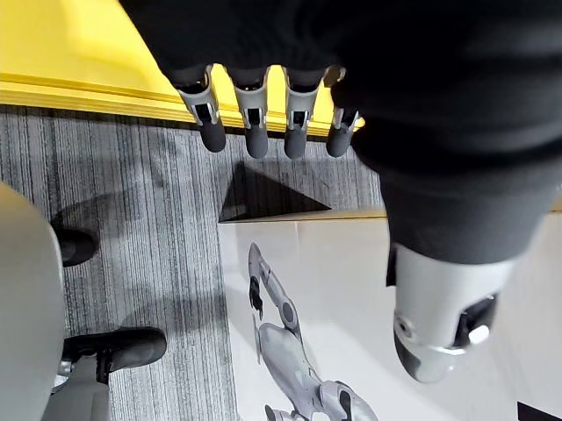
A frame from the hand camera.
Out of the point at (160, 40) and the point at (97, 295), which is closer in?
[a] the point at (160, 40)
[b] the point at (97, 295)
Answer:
[a] the point at (160, 40)
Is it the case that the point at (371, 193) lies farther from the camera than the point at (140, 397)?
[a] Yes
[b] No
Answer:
[a] Yes
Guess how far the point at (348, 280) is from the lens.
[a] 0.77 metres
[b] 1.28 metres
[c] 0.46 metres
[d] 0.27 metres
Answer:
[d] 0.27 metres
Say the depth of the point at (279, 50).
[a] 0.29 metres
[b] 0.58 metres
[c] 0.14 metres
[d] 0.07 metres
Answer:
[d] 0.07 metres
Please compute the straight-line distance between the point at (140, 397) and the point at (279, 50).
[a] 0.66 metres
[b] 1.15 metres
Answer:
[a] 0.66 metres
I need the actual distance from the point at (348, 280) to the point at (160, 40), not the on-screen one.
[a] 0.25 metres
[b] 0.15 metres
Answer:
[a] 0.25 metres
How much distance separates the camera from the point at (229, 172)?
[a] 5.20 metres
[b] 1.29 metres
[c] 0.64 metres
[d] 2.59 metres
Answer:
[c] 0.64 metres
